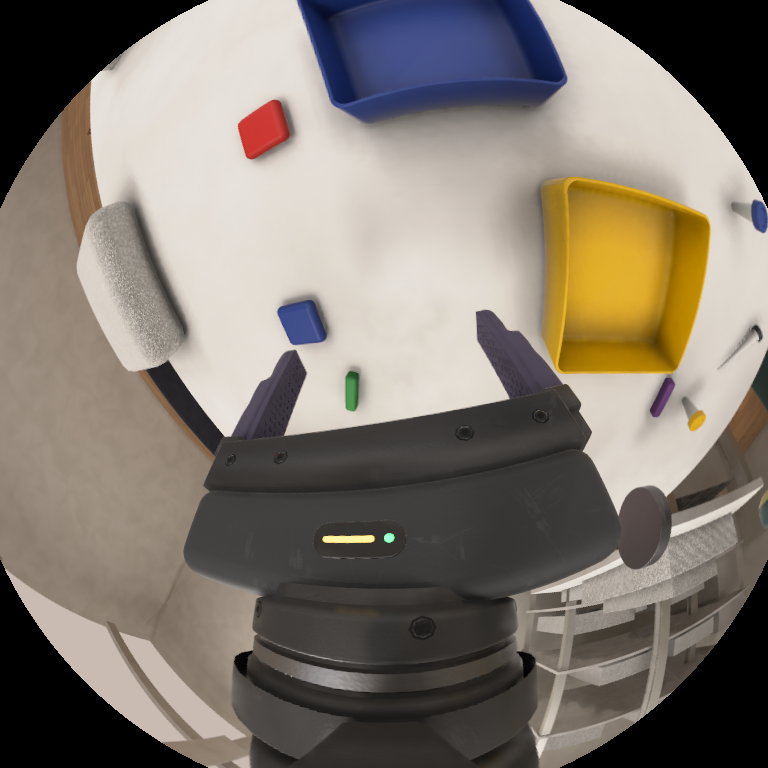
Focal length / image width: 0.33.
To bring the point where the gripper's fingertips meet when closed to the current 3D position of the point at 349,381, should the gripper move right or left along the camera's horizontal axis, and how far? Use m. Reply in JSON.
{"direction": "left", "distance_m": 0.038}

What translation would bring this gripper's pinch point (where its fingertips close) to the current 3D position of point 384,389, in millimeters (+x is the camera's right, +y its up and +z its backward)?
(0, -31, -140)

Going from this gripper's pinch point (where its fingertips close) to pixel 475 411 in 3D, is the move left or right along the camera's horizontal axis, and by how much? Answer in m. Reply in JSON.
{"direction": "right", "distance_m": 0.023}

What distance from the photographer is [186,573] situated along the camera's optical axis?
8.301 feet

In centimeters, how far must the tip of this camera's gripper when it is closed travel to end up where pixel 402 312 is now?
8.3

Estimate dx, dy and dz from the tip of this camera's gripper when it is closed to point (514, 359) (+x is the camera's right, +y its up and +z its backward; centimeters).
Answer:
(5.3, -1.5, 5.5)

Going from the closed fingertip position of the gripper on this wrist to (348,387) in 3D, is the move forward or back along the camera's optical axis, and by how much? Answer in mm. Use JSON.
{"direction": "forward", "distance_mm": 131}

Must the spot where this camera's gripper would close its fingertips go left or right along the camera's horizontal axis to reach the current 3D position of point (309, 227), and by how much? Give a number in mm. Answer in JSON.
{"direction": "left", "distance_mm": 66}

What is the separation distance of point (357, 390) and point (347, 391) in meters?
0.012

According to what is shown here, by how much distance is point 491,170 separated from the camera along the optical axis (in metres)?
0.124

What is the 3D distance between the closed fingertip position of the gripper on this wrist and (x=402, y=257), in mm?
88

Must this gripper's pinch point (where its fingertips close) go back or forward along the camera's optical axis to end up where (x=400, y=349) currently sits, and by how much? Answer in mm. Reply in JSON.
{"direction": "forward", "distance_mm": 99}

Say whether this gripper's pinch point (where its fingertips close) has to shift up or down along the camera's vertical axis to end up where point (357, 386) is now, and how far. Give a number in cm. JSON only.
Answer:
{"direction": "down", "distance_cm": 2.7}

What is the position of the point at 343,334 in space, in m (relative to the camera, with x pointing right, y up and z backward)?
(-0.041, 0.051, -0.255)

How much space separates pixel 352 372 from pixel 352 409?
51mm

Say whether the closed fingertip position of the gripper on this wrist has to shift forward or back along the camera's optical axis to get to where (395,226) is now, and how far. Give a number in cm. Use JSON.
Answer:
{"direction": "forward", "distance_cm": 2.2}

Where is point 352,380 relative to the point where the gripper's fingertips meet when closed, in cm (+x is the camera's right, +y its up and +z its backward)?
(-3.5, -2.1, -12.3)

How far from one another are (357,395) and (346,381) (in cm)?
2.8

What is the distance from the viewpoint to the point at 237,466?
6.7 centimetres

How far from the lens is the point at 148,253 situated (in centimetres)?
22.8
